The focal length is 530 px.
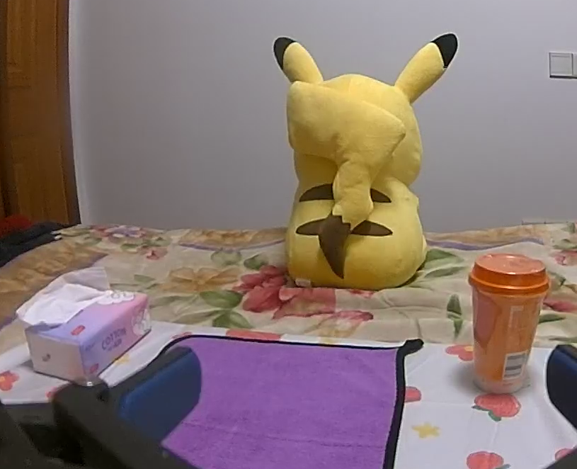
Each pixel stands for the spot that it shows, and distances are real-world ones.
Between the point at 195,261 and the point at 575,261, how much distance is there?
75.9cm

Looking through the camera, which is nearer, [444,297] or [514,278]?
[514,278]

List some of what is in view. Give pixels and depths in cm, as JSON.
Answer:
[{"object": "towel", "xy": [289, 414], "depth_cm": 48.9}]

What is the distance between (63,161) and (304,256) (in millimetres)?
1585

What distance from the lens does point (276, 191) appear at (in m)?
1.961

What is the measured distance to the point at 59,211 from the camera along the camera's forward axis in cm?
205.8

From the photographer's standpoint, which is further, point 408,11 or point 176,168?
point 176,168

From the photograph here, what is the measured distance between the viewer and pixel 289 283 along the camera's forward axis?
36.81 inches

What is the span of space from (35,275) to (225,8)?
1.317 metres

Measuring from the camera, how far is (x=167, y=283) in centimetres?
94.7

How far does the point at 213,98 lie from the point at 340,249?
128.7 centimetres

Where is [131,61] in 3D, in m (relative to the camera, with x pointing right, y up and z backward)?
(-0.655, 0.687, -1.982)

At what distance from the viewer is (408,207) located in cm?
89.8

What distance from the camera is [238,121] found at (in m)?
1.928

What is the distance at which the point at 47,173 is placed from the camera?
1.970 metres

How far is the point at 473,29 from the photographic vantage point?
1.631 metres

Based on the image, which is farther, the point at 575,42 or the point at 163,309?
the point at 575,42

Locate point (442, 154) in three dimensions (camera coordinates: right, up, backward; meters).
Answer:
(0.535, 0.284, -1.772)
